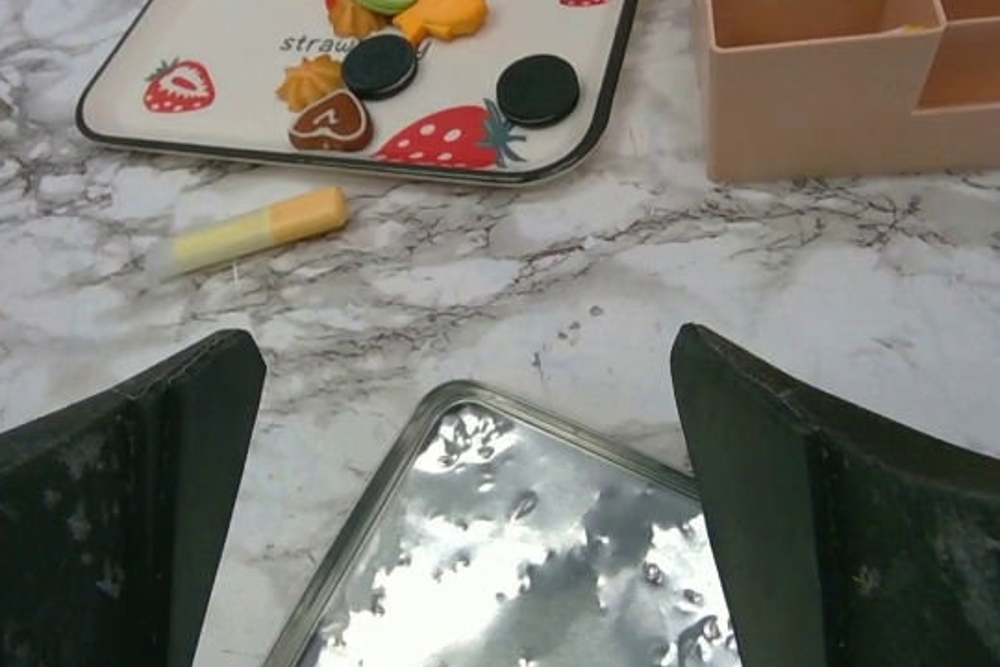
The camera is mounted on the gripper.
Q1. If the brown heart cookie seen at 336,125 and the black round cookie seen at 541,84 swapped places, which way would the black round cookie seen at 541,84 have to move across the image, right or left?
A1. left

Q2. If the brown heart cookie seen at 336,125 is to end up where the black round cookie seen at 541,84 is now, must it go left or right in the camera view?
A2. right

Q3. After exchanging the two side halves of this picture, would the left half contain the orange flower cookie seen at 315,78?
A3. no

